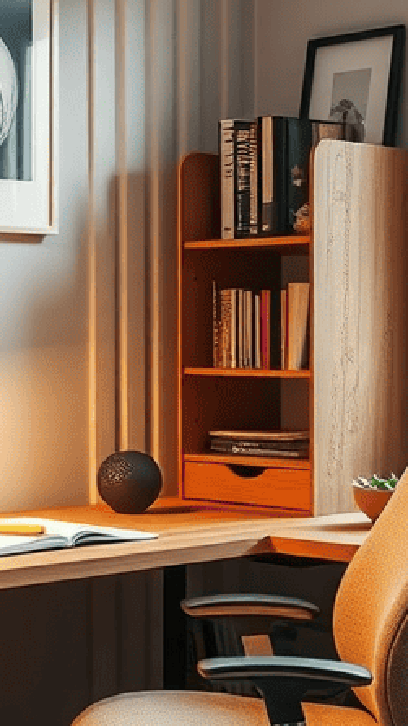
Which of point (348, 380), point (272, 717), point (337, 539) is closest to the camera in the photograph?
point (272, 717)

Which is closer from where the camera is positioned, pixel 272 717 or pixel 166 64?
pixel 272 717

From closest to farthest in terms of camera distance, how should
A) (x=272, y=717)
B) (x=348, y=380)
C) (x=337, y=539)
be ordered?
(x=272, y=717) → (x=337, y=539) → (x=348, y=380)

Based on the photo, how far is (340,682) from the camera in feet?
6.80

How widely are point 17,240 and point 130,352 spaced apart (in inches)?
15.2

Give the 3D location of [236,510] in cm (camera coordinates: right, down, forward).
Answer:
(7, 32, 337)

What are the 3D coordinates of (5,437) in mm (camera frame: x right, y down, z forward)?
(-419, 157, 3344)

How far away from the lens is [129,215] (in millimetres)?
3588

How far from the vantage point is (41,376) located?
342 cm

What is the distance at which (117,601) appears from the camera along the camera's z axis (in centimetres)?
357

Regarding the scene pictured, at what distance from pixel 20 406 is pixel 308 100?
0.99 metres

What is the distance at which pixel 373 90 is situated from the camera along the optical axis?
3565mm

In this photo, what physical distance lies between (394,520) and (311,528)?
528 mm

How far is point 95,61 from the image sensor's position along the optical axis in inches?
138

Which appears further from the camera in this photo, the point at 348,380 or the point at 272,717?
the point at 348,380

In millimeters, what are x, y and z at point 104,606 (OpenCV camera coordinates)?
(-225, 550, 3553)

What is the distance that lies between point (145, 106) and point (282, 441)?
848mm

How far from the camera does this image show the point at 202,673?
6.80ft

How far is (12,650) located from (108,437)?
0.52m

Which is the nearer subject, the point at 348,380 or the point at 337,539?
the point at 337,539

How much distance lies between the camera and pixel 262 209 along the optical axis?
339cm

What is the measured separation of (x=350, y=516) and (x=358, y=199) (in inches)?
26.4

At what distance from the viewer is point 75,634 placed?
11.5 feet
